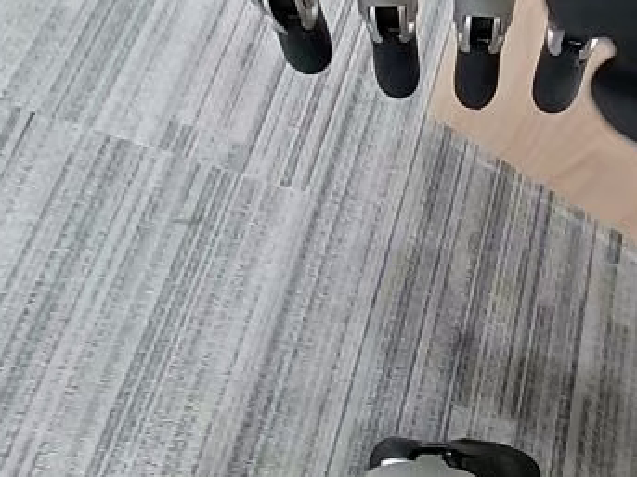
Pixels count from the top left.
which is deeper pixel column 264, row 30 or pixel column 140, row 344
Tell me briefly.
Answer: Pixel column 264, row 30, I'd say.
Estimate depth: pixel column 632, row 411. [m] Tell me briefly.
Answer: It's 0.63 meters away.
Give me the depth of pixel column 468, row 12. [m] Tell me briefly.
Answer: Roughly 0.15 meters.
